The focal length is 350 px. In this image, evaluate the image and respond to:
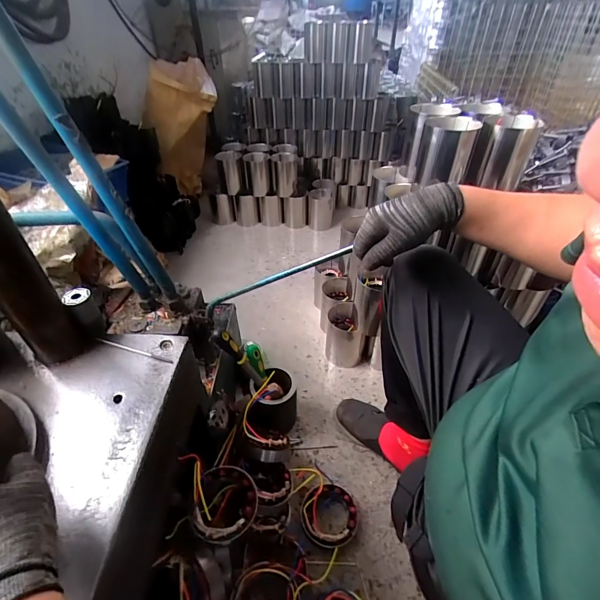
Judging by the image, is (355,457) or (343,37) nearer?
(355,457)

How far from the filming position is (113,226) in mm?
657

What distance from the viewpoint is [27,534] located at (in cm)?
25.9

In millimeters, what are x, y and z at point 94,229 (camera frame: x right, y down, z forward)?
(-354, -121, 601)

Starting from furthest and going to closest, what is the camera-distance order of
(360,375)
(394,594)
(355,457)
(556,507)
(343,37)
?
(343,37)
(360,375)
(355,457)
(394,594)
(556,507)

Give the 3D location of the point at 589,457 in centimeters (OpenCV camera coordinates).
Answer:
(19.1, 10.4, 23.0)

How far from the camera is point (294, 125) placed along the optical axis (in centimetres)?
168.0

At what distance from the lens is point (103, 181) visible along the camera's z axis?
53.4 centimetres

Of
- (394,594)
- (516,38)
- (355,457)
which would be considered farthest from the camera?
(516,38)

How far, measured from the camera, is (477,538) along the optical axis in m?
0.277

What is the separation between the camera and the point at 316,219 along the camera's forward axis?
5.461 feet

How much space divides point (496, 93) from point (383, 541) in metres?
2.209

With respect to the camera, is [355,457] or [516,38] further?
[516,38]

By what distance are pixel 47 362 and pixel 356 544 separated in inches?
26.07

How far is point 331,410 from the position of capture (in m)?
0.952

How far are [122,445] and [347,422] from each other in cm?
56.8

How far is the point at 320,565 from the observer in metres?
0.687

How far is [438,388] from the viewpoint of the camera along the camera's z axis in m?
0.552

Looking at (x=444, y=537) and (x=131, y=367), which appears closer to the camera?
(x=444, y=537)

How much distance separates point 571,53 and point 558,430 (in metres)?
2.439

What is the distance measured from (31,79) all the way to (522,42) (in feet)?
7.563

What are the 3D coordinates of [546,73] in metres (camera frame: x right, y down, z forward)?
(1.313, -1.205, 1.857)

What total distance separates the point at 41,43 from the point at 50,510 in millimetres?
1591
